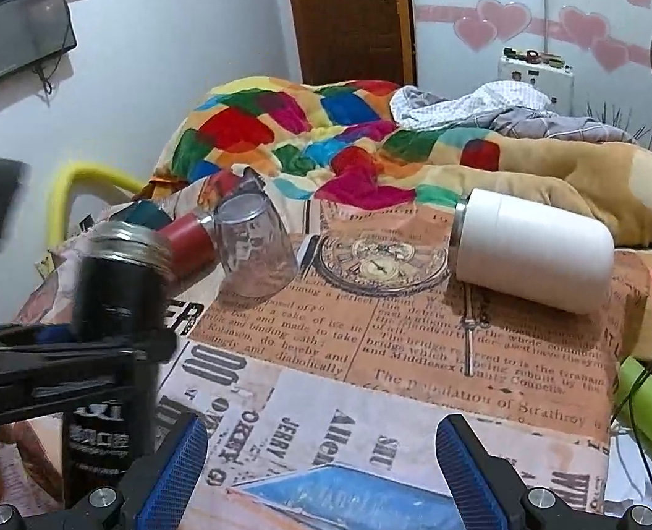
[request] Which one is closer to the lens, the table @ column 392, row 386 or the spot at pixel column 194, row 148, in this image? Tell me briefly.
[reply] The table @ column 392, row 386, by the look of it.
[request] If I'm looking through this camera, how far away is the spot at pixel column 365, row 122, in mm? Tell me briefly.
[reply] Depth: 981 mm.
[request] I'd like the distance from the camera to the white flask @ column 534, row 268. Use mm. Answer in a sentence.
[reply] It's 267 mm away.
[request] Which one's nearer, the colourful quilt @ column 305, row 132 or the spot at pixel column 297, row 29? Tell me briefly.
[reply] Looks like the colourful quilt @ column 305, row 132.
[request] Which one is deeper in the image, the spot at pixel column 207, row 462 or the spot at pixel column 298, row 64? Answer in a sentence.
[reply] The spot at pixel column 298, row 64 is the farther one.
[request] Say how far the colourful quilt @ column 305, row 132 is from the spot at pixel column 396, row 32. Use mm. Tell me briefly.
[reply] Approximately 1967 mm.
[request] What's the depth to the spot at pixel column 242, row 221, in mm? Tell me briefly.
[reply] Depth: 322 mm.
[request] From this vantage point, how far off is the spot at pixel column 396, row 32, in mm? Answer in a sentence.
[reply] Its depth is about 2279 mm.
